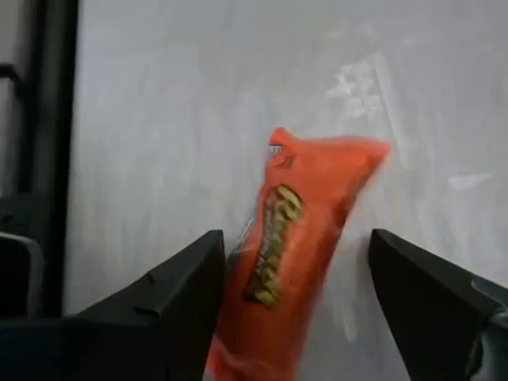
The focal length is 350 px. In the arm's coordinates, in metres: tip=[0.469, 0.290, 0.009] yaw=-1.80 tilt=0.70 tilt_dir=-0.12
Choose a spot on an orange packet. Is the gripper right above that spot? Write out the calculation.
Orange packet: at (288, 254)
Spot straight below the gripper: (304, 249)
Error right in the picture ≈ -0.005 m
Error up in the picture ≈ -0.004 m
Picture right, in the arm's axes = (cos(yaw), sin(yaw)) = (cos(-1.80), sin(-1.80)) = (-0.227, -0.974)
Picture up, in the arm's axes = (-sin(yaw), cos(yaw)) = (0.974, -0.227)
Move = error right * picture right + error up * picture up = -0.005 * (-0.227, -0.974) + (-0.004) * (0.974, -0.227) = (-0.003, 0.006) m
Goal = tip + move = (0.469, 0.290) + (-0.003, 0.006) = (0.466, 0.296) m
Distance to move = sqrt((-0.003)^2 + 0.006^2) = 0.007 m
Lined up (within 0.02 m)? 0.007 < 0.02, so yes
